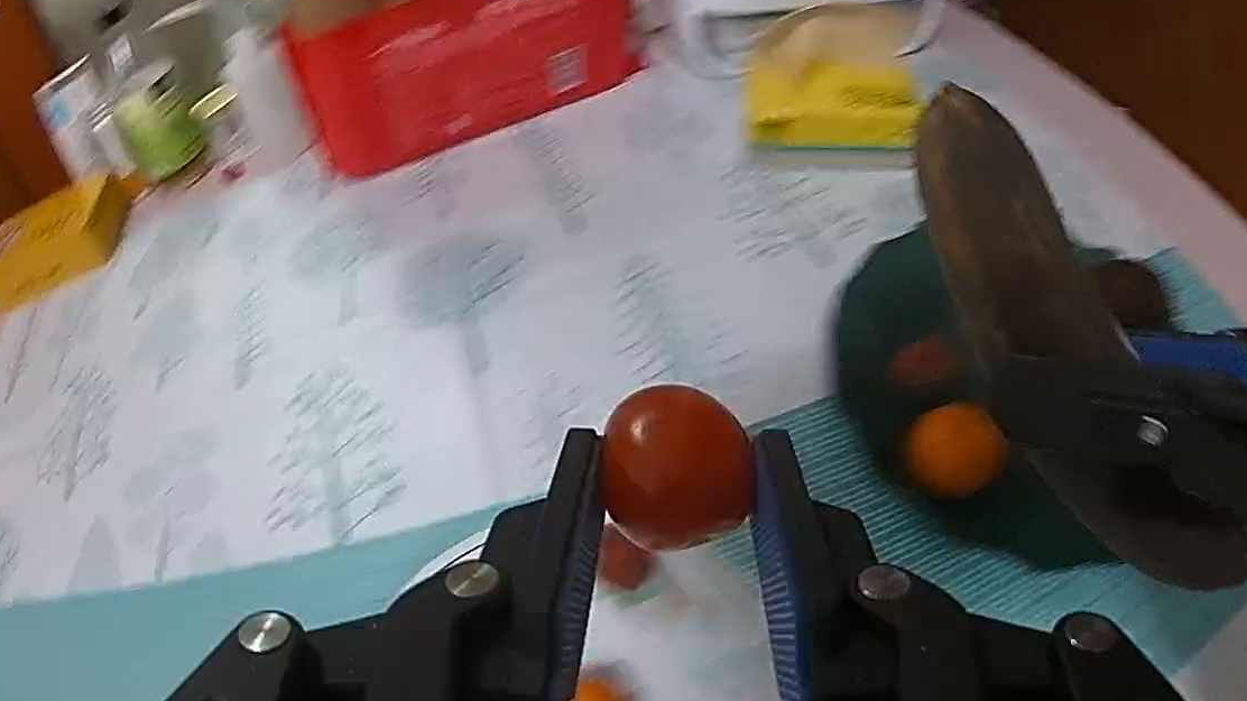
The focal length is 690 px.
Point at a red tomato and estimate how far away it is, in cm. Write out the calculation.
Pixel: (676, 467)
Edge pixels: (677, 385), (677, 547)
Size in the image = 547 − 385 = 162 px
Physical size ≈ 2.8 cm
Depth = focal length × physical size / size in the image = 690 × 2.8 / 162 = 11.9 cm
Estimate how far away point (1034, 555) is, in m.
0.258
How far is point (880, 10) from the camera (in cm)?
44.8
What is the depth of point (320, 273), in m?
0.452
